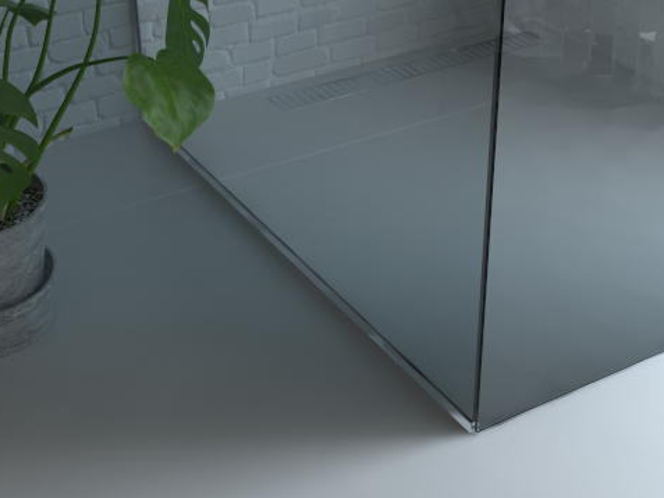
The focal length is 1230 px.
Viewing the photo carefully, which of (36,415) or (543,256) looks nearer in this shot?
(543,256)

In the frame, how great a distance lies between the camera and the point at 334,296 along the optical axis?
2.43 m

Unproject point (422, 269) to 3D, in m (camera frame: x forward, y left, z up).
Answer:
(2.10, -0.15, -0.03)

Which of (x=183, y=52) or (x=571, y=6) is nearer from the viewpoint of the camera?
(x=571, y=6)

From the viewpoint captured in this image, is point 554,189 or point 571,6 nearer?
point 571,6

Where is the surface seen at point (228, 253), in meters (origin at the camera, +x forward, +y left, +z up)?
(2.59, 0.22, -0.01)

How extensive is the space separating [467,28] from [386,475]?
2.43ft

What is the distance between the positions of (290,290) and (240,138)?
368 millimetres

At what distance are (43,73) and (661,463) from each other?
169 centimetres

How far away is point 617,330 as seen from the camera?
219cm

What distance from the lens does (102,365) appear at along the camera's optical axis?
7.48 feet

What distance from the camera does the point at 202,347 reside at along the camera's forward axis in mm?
2324

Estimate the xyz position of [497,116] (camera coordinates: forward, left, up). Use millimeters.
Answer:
(1786, -239, 193)

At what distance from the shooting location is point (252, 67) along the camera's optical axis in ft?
8.08

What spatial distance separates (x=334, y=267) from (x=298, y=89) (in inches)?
14.0

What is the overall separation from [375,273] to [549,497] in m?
0.51

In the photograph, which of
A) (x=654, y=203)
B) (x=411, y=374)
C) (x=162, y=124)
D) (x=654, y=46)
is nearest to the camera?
(x=162, y=124)

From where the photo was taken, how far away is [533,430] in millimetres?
2125

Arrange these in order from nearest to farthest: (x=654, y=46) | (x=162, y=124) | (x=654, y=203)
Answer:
(x=162, y=124) < (x=654, y=46) < (x=654, y=203)

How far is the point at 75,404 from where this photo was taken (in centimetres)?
219

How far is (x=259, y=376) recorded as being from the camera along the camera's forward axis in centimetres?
225

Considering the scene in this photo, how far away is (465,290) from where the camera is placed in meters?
2.00

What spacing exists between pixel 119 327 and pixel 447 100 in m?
0.86
